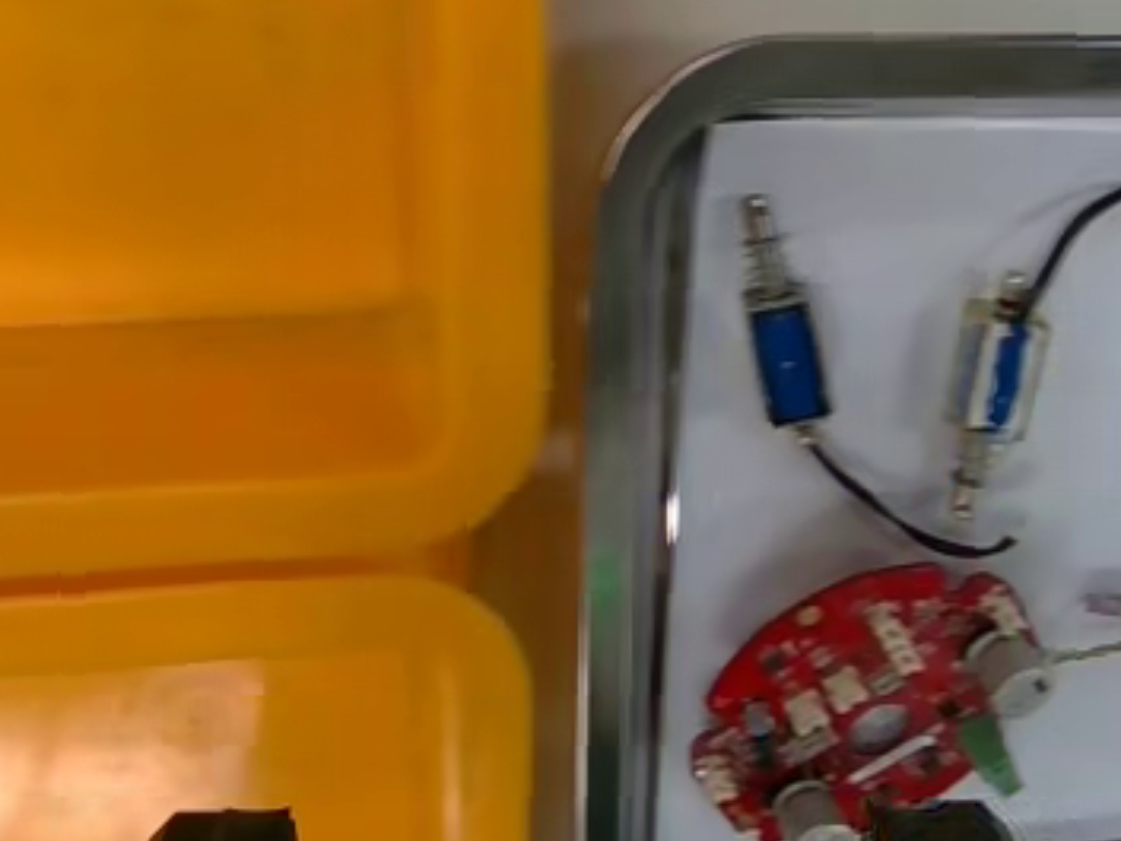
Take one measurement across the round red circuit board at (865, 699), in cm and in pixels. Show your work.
Physical size ≈ 9.0 cm
Edges: (700, 782), (1027, 619)
Size in pixels = √((1027 − 700)² + (782 − 619)²) = 365 px
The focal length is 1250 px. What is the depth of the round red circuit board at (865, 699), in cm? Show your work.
Depth = focal length × physical size / size in pixels = 1250 × 9.0 / 365 = 30.8 cm
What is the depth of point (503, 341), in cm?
20.4
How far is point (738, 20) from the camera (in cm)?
26.4
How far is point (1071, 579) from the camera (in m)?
0.32
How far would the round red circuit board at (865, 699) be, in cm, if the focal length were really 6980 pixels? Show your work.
Depth = focal length × physical size / size in pixels = 6980 × 9.0 / 365 = 172.1 cm
